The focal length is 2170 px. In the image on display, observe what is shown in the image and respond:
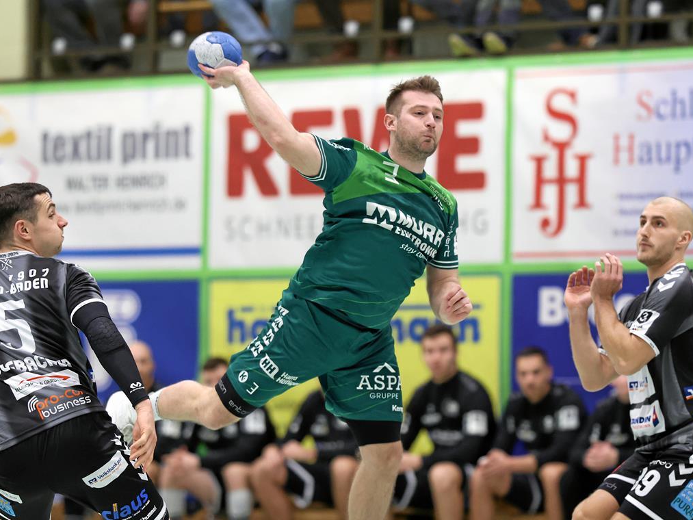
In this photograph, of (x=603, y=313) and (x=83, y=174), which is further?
(x=83, y=174)

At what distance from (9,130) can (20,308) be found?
13.6m

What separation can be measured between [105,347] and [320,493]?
9396 millimetres

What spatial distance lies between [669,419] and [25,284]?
2933 mm

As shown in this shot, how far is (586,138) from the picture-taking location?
62.2ft

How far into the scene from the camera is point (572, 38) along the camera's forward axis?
19.8m

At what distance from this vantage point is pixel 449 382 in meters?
17.9

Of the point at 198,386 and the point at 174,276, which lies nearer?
the point at 198,386

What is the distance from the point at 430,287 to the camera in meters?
11.4

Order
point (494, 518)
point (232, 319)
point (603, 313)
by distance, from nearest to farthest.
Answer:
point (603, 313)
point (494, 518)
point (232, 319)

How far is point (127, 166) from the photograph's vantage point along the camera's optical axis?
71.0 ft

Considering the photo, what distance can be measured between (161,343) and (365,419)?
10315mm

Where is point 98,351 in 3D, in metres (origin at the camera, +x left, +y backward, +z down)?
(0.97, -8.54, 0.36)

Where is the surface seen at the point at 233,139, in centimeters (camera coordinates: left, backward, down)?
(109, -2094, -116)

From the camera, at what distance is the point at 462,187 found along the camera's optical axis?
19548 millimetres

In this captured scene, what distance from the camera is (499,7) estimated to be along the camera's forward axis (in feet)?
66.6

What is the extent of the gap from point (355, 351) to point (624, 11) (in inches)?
355

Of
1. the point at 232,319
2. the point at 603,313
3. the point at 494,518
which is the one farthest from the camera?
the point at 232,319

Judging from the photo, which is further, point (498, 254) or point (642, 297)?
point (498, 254)

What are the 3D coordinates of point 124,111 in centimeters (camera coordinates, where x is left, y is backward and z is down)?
(223, -2175, -149)

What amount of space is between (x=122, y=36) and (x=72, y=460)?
580 inches

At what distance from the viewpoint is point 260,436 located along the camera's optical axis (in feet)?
60.8

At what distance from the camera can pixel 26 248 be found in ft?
30.5
